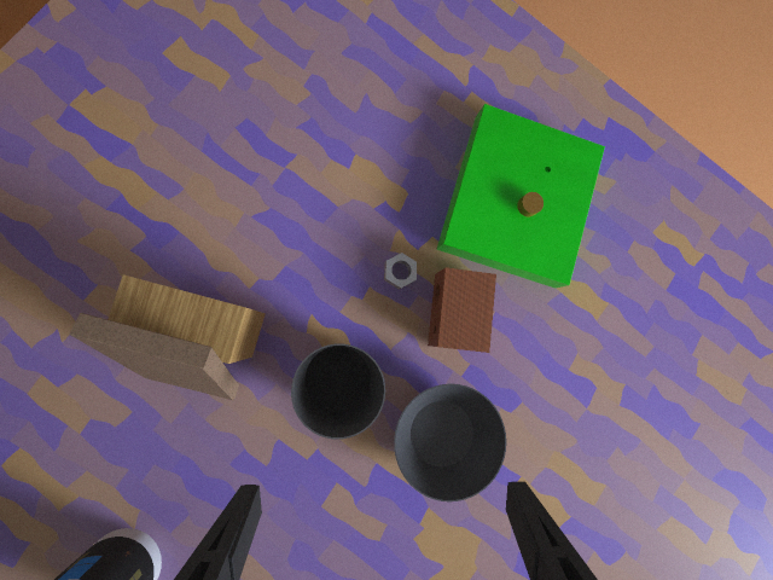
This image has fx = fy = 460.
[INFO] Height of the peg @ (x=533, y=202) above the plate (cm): 1.1
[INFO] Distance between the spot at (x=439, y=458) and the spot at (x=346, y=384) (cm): 9.8
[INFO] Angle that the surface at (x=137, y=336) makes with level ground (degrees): 16
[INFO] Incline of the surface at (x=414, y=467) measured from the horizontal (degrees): 58
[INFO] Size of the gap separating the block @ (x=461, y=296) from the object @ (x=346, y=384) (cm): 5.2
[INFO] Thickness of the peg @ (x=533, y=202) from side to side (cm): 1.8
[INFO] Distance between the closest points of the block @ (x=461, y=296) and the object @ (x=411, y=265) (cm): 1.8
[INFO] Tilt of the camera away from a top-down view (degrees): 8
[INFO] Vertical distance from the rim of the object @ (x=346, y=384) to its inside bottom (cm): 7.9
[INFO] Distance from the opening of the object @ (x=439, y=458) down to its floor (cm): 3.0
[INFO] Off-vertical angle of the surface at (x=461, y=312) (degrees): 90
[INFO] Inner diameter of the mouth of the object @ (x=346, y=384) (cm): 5.8
